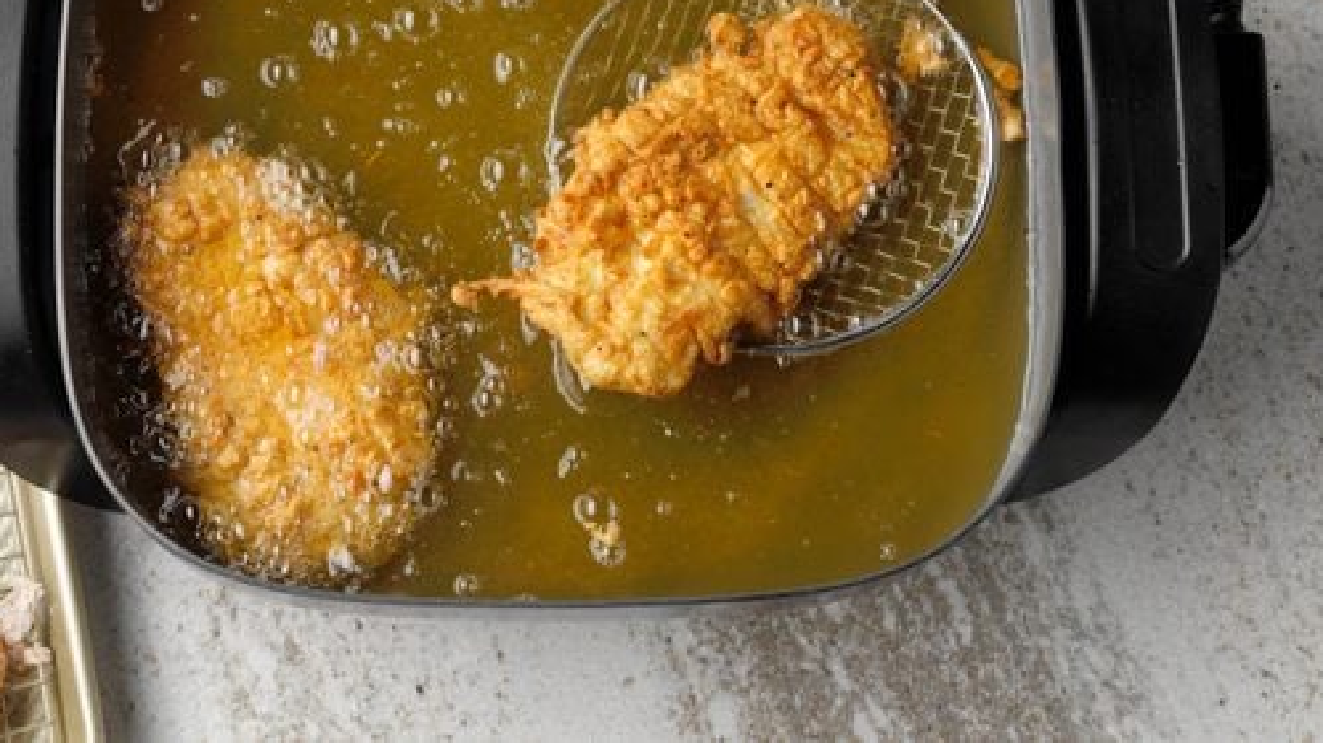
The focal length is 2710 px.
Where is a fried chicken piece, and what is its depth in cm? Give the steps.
Position in the image: (285, 367)
Opposite edges: (200, 155), (359, 574)
Span in pixels = sqrt((359 - 200)^2 + (574 - 155)^2) = 448 px
True span ≈ 13.9 cm
Depth = focal length * true span / span in pixels = 2710 * 13.9 / 448 = 84.1 cm
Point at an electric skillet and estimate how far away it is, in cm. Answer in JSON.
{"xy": [1077, 35], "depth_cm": 80.6}
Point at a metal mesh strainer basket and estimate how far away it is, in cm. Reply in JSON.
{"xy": [921, 110], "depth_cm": 85.0}
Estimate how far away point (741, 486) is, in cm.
83.8
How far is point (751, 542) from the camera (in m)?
0.836
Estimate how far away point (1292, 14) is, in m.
0.931
